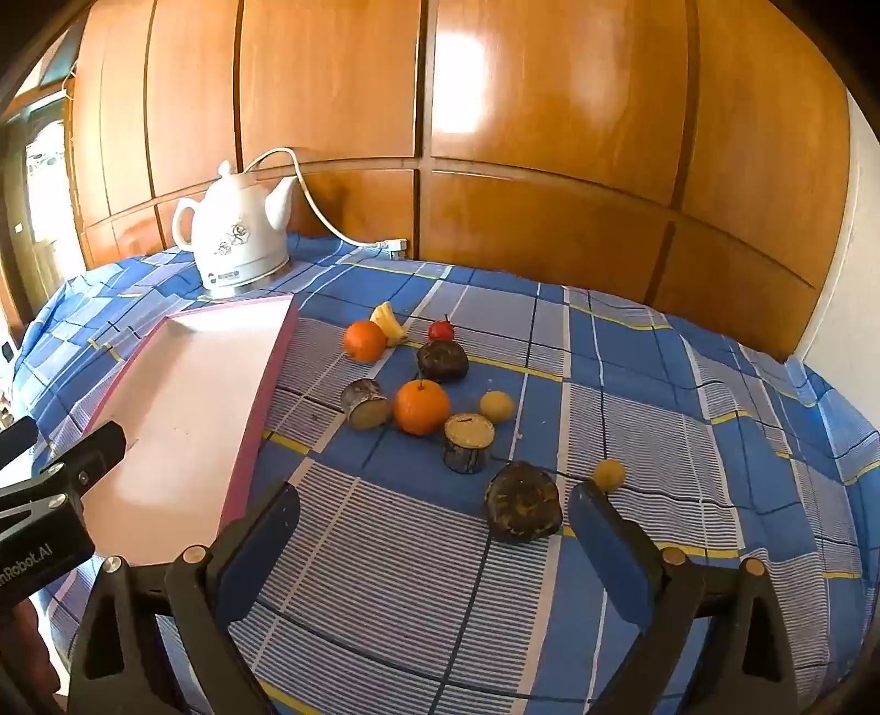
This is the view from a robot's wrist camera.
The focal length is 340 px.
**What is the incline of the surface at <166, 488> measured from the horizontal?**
About 1 deg

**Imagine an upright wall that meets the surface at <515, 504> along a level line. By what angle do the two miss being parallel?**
About 75 deg

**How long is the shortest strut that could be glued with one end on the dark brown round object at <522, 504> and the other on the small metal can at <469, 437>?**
About 2 centimetres

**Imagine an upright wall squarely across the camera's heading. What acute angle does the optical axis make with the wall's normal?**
About 37 deg

